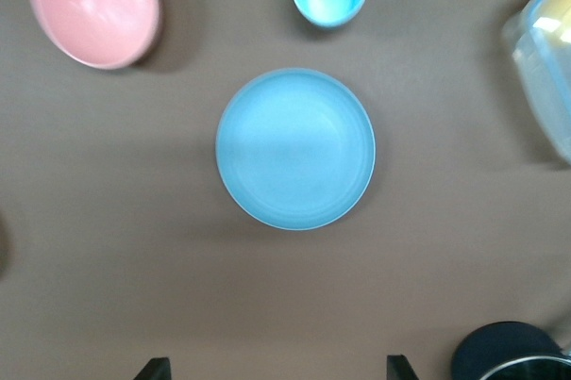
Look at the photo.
finger-to-blue plate at (x=296, y=141) gap (metres) = 0.354
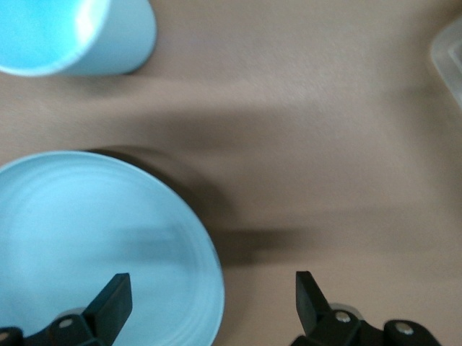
finger-to-light blue plate at (x=85, y=218) gap (metres) = 0.120
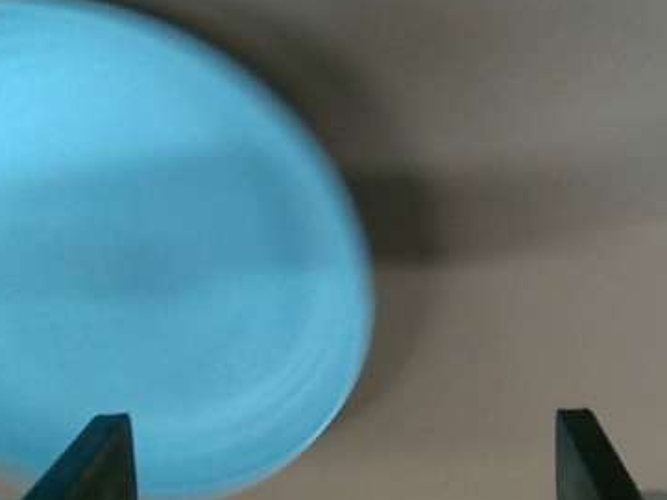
finger-to-light blue plate at (x=71, y=220) gap (metres) = 0.152
